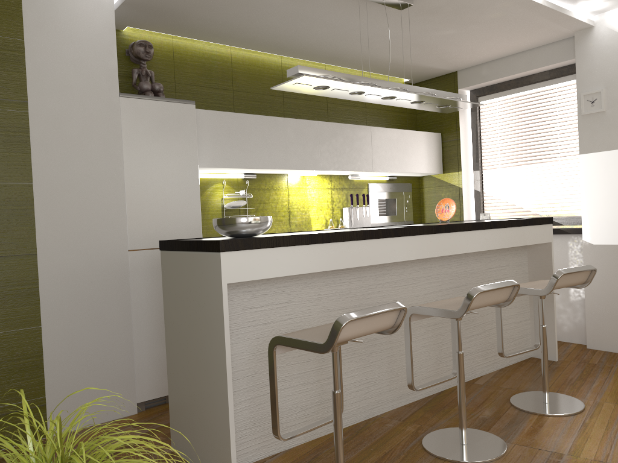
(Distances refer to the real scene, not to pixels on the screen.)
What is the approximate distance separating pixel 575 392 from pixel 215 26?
11.6 ft

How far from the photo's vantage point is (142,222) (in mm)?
3526

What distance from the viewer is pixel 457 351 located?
2746 millimetres

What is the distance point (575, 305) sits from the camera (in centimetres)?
471

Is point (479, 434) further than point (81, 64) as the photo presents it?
No

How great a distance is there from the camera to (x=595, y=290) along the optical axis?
4460 millimetres

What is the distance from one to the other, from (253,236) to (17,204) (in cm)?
142

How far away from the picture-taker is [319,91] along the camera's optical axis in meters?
3.28

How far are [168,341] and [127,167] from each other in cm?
125

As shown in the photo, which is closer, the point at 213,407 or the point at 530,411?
the point at 213,407

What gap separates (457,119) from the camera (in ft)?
18.2

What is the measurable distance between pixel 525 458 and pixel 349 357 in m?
1.03

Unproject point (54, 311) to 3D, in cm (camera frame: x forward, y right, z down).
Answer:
(318, -151, 47)

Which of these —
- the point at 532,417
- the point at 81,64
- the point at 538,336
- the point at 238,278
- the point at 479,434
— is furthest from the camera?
the point at 538,336

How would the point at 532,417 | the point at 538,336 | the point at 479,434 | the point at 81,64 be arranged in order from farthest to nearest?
1. the point at 538,336
2. the point at 81,64
3. the point at 532,417
4. the point at 479,434

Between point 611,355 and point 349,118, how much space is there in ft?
10.2

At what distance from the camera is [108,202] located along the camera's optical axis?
133 inches

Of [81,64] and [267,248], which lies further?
[81,64]

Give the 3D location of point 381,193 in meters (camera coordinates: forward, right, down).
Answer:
(5.58, 0.75, -0.40)

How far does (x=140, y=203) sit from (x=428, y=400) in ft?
7.46

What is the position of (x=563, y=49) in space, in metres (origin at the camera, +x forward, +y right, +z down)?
(4.67, 2.22, -1.59)

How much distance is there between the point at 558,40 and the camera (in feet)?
15.4

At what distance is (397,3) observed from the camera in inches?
142
